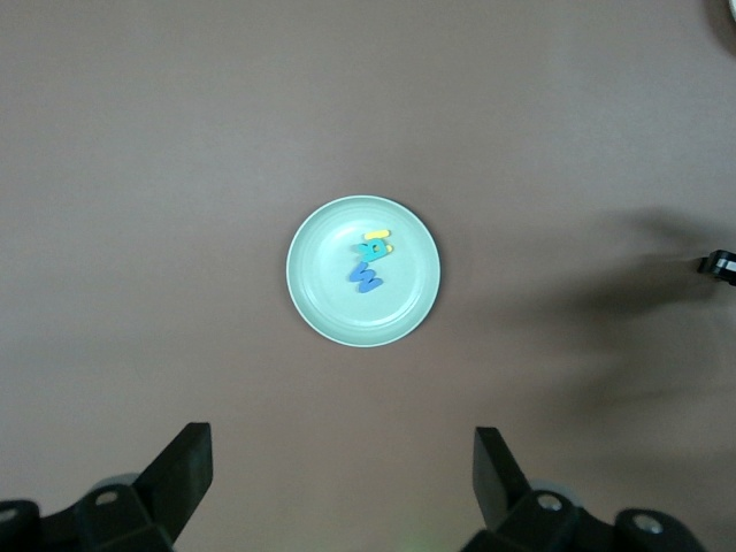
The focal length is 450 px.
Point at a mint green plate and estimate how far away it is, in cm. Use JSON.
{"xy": [376, 316], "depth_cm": 60.5}
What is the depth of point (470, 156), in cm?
57.0
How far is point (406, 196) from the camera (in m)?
0.58
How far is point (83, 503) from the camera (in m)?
0.10
